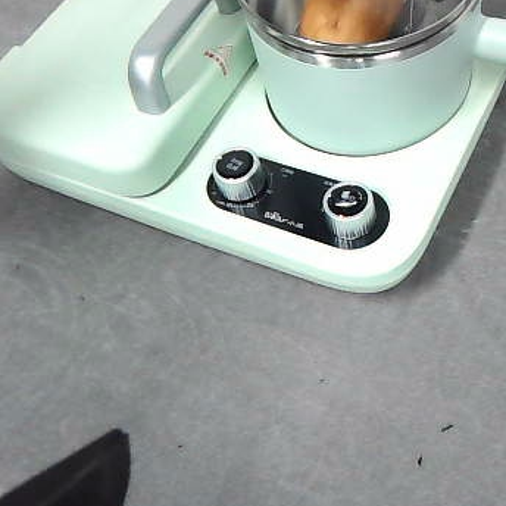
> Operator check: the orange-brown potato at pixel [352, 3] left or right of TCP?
My answer: right.
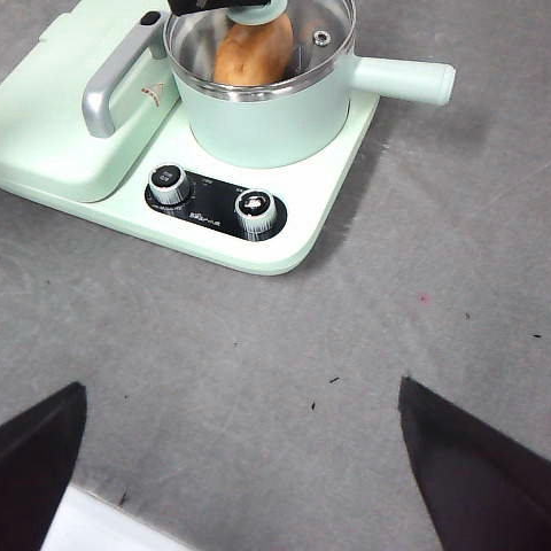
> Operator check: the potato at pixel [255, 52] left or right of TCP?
My answer: right.
